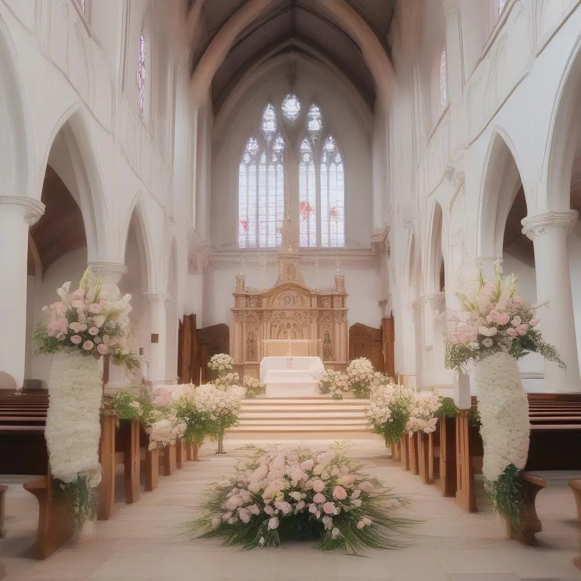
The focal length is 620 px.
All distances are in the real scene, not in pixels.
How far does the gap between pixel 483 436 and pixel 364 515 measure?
111 cm

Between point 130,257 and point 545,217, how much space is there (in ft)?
40.2

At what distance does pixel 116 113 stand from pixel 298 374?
6976 millimetres

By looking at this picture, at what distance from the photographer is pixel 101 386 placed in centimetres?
467

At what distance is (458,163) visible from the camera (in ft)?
39.0

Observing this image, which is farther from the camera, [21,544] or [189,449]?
[189,449]

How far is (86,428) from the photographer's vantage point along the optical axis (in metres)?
4.39

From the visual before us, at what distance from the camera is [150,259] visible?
567 inches

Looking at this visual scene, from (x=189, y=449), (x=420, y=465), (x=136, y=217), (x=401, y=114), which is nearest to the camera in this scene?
(x=420, y=465)

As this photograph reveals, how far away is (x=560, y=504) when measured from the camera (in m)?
5.57

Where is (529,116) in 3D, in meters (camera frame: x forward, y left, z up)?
(8.73, -3.38, 2.47)

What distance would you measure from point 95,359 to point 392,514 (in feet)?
8.70

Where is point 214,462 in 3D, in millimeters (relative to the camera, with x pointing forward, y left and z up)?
(8289, 1018, -2306)

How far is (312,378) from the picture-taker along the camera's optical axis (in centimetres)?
1453

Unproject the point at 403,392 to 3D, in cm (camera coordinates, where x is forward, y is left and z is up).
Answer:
(769, -140, -127)

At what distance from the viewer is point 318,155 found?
23.6 metres

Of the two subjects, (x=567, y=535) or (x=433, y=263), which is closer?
(x=567, y=535)

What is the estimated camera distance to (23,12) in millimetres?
7387

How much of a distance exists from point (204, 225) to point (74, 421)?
17.7 metres

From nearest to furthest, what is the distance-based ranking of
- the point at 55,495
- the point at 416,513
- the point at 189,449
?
1. the point at 55,495
2. the point at 416,513
3. the point at 189,449

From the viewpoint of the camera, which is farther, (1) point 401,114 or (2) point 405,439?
(1) point 401,114

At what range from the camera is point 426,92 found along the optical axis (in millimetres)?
15805

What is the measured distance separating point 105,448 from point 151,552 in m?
1.37
